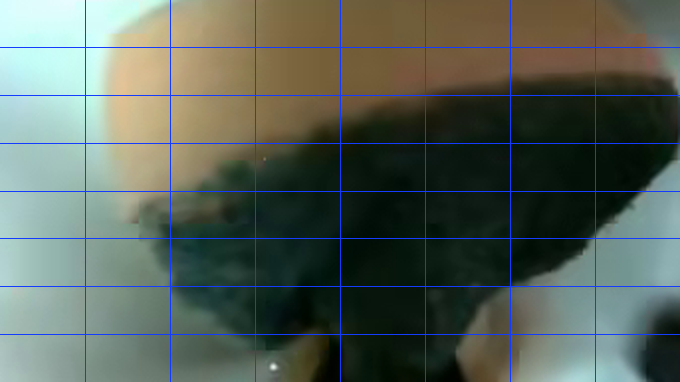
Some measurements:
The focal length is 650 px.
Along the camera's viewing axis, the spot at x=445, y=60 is 7.9 cm out.
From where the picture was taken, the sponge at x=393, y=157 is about 7.7 cm away.
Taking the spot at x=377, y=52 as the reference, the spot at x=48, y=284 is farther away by 2.4 cm.
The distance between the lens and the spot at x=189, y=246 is 8.1 cm.
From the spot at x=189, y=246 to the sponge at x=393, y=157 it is 2.7 cm.
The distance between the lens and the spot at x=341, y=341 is 8.3 cm.
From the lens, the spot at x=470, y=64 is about 8.0 cm away.
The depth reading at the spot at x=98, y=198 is 9.4 cm.
